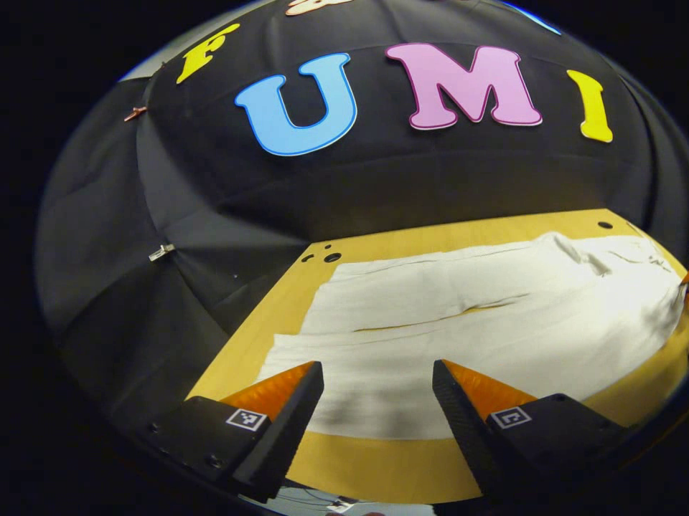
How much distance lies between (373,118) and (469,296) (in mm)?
496

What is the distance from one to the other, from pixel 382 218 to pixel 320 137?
32.2 centimetres

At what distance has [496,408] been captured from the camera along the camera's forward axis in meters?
0.067

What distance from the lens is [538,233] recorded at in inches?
17.57

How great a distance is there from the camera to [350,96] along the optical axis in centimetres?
42.3

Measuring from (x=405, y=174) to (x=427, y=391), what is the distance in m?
0.547

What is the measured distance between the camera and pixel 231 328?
2.611 ft

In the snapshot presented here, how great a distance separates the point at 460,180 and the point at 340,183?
0.327m

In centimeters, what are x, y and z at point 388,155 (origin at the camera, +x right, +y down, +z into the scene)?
(10.3, -29.4, 52.0)

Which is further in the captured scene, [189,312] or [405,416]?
[189,312]

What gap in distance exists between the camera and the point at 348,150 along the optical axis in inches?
20.82

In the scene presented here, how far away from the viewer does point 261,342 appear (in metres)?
0.416

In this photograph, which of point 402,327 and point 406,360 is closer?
point 406,360

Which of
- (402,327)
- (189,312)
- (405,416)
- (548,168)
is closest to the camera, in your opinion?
(405,416)

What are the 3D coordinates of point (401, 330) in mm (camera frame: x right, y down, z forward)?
(88, 131, 337)

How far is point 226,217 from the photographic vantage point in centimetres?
74.8

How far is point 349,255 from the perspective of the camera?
0.666 m

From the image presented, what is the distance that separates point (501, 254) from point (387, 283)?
269mm

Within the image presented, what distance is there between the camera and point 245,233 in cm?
77.9

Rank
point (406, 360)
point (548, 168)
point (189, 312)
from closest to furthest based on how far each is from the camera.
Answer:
1. point (406, 360)
2. point (548, 168)
3. point (189, 312)

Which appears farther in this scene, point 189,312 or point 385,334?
point 189,312

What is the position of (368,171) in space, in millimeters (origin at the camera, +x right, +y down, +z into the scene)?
(57, -259, 564)

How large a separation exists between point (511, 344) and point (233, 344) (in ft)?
1.710
